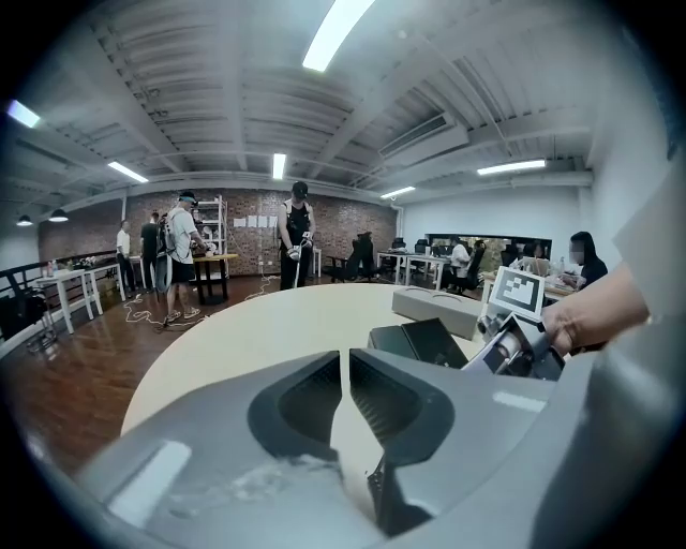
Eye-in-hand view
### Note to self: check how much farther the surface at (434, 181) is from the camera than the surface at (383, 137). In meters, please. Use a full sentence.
From the camera, the surface at (434, 181) is more distant than the surface at (383, 137) by 1.38 m.

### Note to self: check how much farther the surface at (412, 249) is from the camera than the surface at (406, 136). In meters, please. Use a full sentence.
From the camera, the surface at (412, 249) is more distant than the surface at (406, 136) by 3.30 m.

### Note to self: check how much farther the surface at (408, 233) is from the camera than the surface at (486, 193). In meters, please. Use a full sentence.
From the camera, the surface at (408, 233) is more distant than the surface at (486, 193) by 2.30 m.

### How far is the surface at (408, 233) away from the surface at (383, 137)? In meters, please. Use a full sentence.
Going straight from the surface at (408, 233) to the surface at (383, 137) covers 3.49 m.

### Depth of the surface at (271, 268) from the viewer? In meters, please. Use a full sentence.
The surface at (271, 268) lies at roughly 4.18 m from the camera.

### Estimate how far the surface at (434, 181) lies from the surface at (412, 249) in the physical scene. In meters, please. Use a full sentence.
The direct distance between the surface at (412, 249) and the surface at (434, 181) works out to 2.32 m.

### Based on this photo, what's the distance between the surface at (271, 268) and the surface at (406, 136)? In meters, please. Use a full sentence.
The surface at (406, 136) lies at a distance from the surface at (271, 268) of about 4.23 m.

